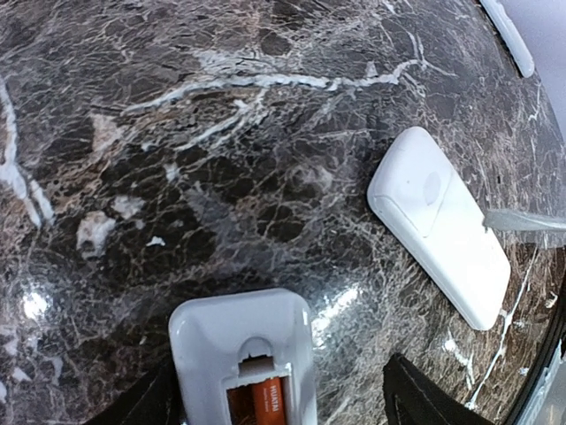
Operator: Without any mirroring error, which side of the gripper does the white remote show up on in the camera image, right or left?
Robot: right
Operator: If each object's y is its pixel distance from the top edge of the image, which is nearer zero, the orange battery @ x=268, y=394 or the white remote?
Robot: the white remote
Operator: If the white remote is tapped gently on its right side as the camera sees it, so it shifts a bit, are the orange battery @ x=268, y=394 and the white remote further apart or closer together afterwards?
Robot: closer together
